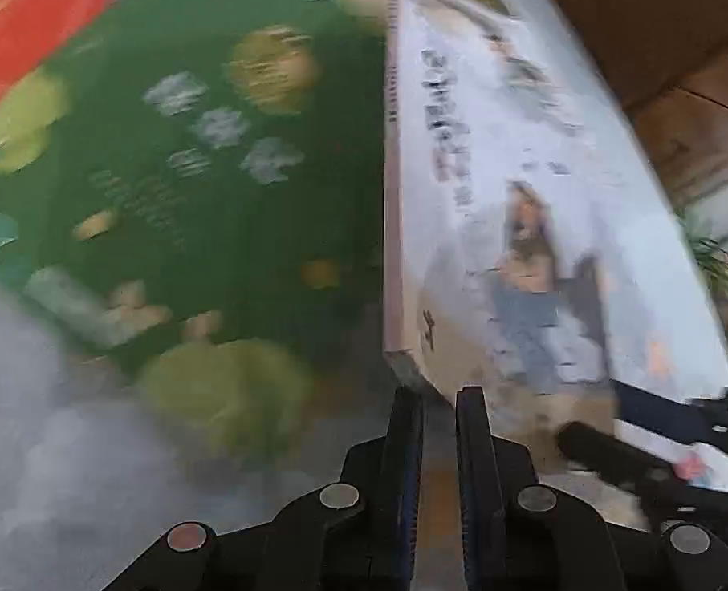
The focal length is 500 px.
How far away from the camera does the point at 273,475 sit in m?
0.162

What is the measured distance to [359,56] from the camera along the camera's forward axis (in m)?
0.226

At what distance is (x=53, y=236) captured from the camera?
0.149 meters

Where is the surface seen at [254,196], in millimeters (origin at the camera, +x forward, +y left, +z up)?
(184, 43, 37)

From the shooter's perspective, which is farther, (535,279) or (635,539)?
(535,279)

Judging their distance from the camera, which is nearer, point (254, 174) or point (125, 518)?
point (125, 518)

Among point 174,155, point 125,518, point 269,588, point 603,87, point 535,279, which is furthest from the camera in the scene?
point 603,87

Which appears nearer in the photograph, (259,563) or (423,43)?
(259,563)

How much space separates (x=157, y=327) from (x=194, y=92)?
3.75 inches

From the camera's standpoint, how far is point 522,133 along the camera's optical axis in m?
0.261

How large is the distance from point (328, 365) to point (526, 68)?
26.3 cm

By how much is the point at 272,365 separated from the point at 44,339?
8.2 centimetres

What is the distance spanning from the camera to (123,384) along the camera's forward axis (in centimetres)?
14.9

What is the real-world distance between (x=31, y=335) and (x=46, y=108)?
0.284 feet

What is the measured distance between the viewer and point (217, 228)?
17.6 centimetres

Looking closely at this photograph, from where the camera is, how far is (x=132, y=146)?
0.543 ft

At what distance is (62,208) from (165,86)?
6.5 cm

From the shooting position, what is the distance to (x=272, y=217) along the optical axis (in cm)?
18.5

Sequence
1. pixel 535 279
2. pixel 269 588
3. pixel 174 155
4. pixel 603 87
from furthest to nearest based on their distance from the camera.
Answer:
pixel 603 87
pixel 535 279
pixel 174 155
pixel 269 588

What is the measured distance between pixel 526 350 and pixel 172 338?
13.8 centimetres

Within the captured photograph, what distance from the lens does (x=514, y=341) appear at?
7.68 inches

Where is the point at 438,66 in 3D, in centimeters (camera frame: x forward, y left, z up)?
(22.2, -3.4, 11.2)

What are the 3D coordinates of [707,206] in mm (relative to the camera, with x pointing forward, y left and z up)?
(1379, -1169, 302)
